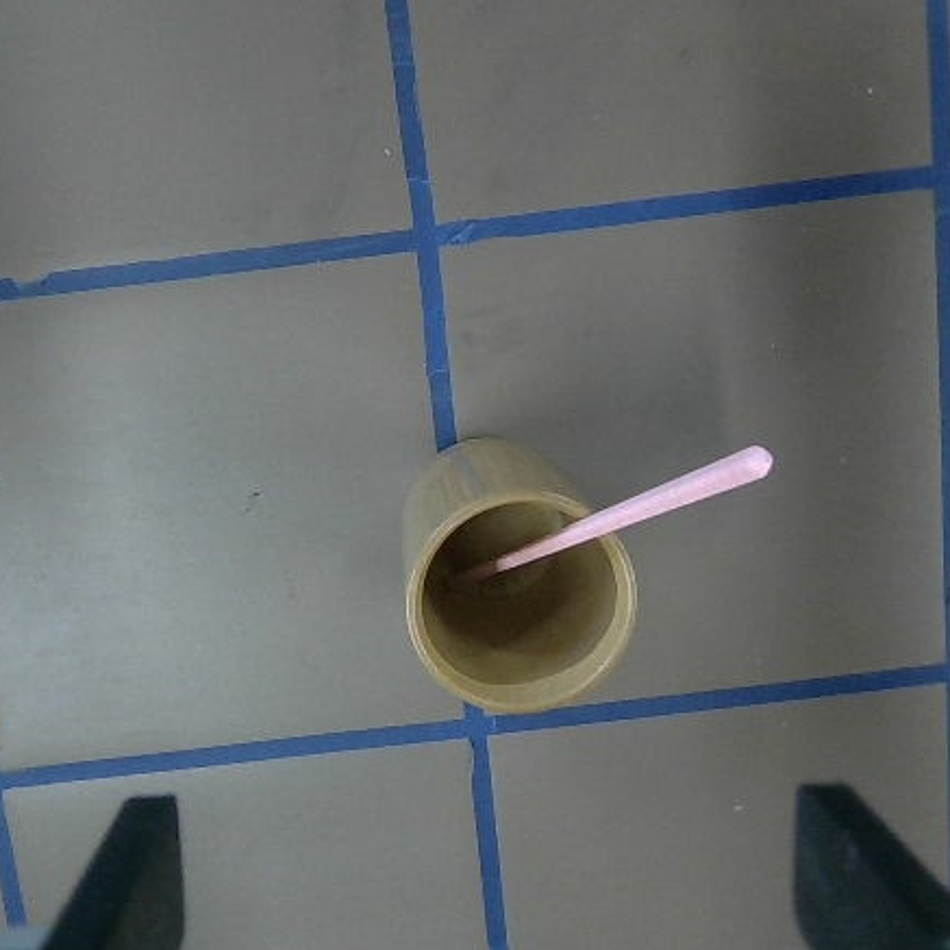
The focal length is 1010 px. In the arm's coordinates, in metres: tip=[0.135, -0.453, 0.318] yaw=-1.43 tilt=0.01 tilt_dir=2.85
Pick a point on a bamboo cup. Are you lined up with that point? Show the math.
Bamboo cup: at (516, 611)
Going straight down, the gripper lands at: (438, 498)
Error right in the picture ≈ 0.034 m
Error up in the picture ≈ -0.046 m
Picture right, in the arm's axes = (cos(yaw), sin(yaw)) = (cos(-1.43), sin(-1.43)) = (0.140, -0.990)
Picture up, in the arm's axes = (-sin(yaw), cos(yaw)) = (0.990, 0.140)
Move = error right * picture right + error up * picture up = 0.034 * (0.140, -0.990) + (-0.046) * (0.990, 0.140) = (-0.041, -0.040) m
New position = tip + move = (0.135, -0.453) + (-0.041, -0.040) = (0.094, -0.493) m
Length of the move = sqrt((-0.041)^2 + (-0.040)^2) = 0.057 m
Lined up (within 0.02 m)? 0.057 >= 0.02, so no
